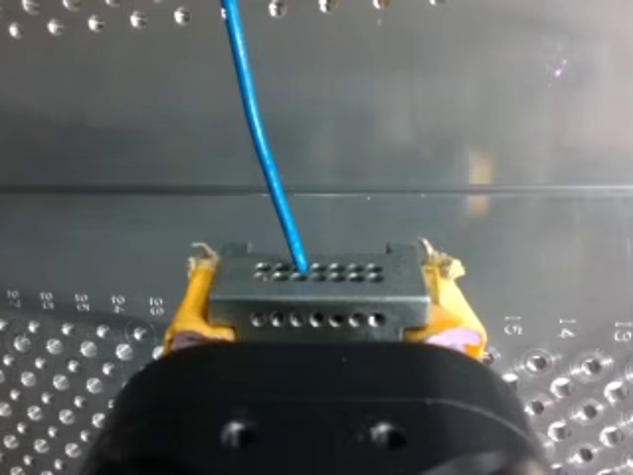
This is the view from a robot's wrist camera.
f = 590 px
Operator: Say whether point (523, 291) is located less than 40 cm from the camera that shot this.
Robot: Yes
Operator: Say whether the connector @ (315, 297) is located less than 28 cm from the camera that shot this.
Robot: Yes
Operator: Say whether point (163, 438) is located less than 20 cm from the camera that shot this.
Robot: Yes
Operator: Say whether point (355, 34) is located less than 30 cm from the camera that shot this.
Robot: Yes
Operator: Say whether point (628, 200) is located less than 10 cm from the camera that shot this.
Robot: No
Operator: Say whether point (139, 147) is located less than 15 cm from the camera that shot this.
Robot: No
